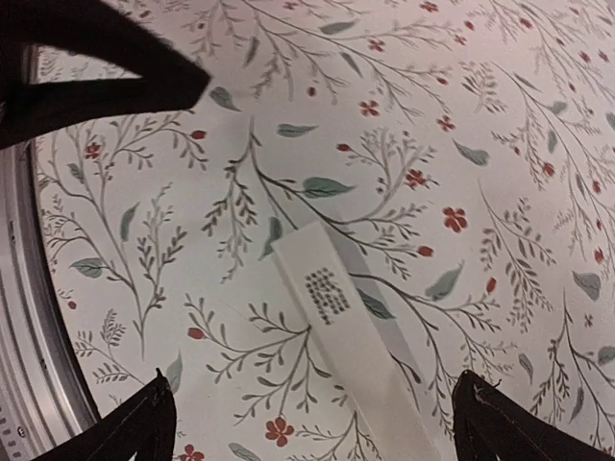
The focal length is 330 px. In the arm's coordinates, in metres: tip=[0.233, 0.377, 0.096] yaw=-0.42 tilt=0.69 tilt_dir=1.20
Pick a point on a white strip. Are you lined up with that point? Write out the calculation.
White strip: at (353, 350)
Spot straight below the gripper: (319, 357)
Gap right in the picture ≈ 0.018 m
Gap up in the picture ≈ 0.007 m
Picture right, in the arm's axes = (cos(yaw), sin(yaw)) = (cos(-0.42), sin(-0.42)) = (0.913, -0.408)
Picture up, in the arm's axes = (-sin(yaw), cos(yaw)) = (0.408, 0.913)
Move = gap right × picture right + gap up × picture up = 0.018 × (0.913, -0.408) + 0.007 × (0.408, 0.913) = (0.019, -0.001) m
Target = tip + move = (0.233, 0.377) + (0.019, -0.001) = (0.252, 0.376) m
Length of the move = √(0.019² + (-0.001)²) = 0.019 m
Lined up (within 0.02 m)? 0.019 < 0.02, so yes
